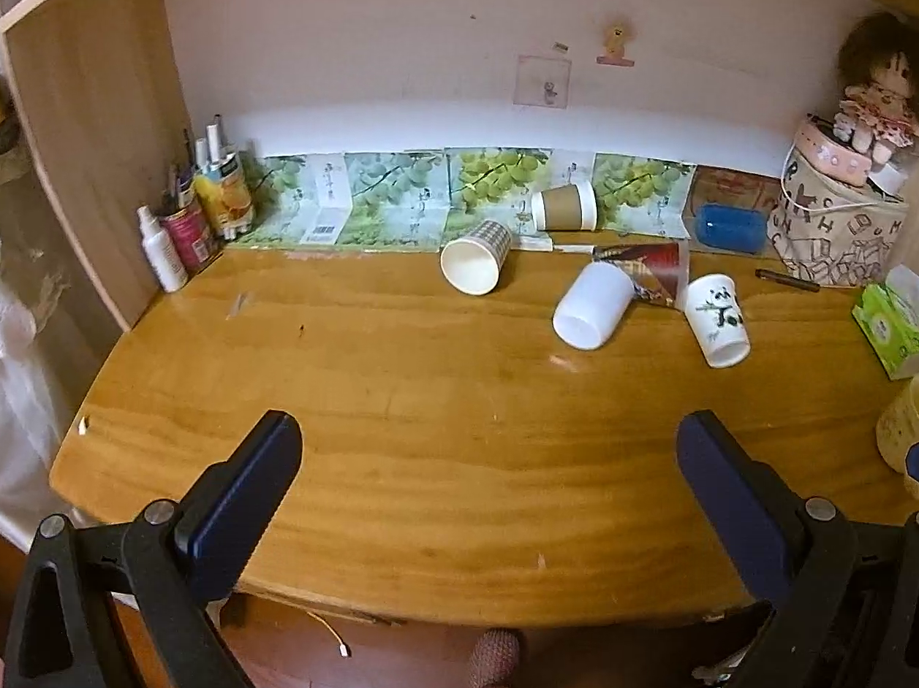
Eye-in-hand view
Input: In the camera view, does sliding the checkered paper cup @ (477, 257) toward the panda cup @ (719, 319) mean moving it left or right?
Output: right
Input: Which way, leftward or rightward in the camera's view, must the panda cup @ (719, 319) be slid to knock into the checkered paper cup @ (477, 257)?
Output: leftward
